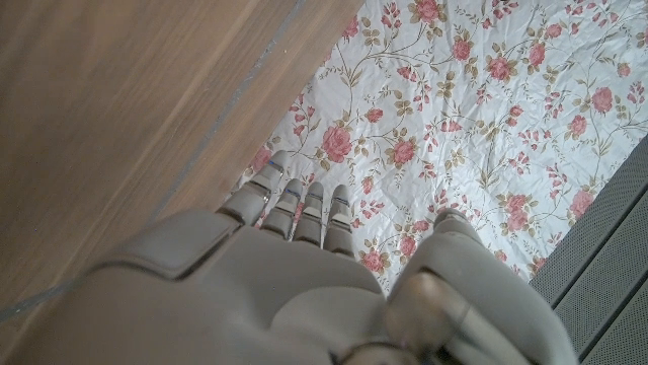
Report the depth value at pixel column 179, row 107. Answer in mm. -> roughly 221 millimetres
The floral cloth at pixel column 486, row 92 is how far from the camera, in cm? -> roughly 59.5 centimetres
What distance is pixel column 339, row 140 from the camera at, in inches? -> roughly 22.7 inches
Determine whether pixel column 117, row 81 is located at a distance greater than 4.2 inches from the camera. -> yes
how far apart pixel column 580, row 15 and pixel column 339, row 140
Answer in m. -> roughly 0.706 metres
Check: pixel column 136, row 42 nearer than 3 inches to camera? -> no
